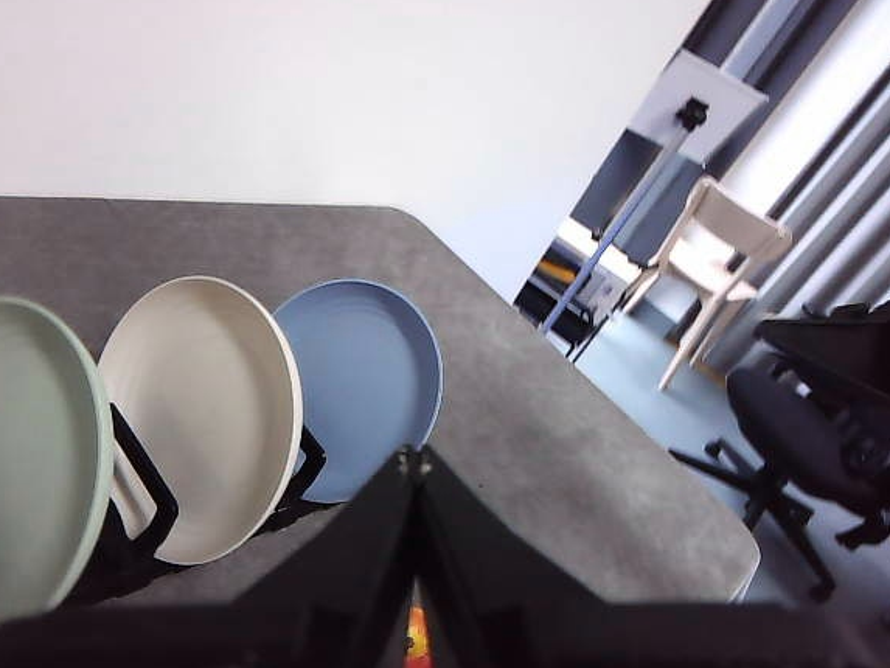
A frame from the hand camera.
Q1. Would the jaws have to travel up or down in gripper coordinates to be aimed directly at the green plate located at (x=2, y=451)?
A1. You'd move down.

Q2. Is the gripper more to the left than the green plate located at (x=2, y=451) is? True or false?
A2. false

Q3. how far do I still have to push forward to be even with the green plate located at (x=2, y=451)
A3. I'd say 0.254 meters.

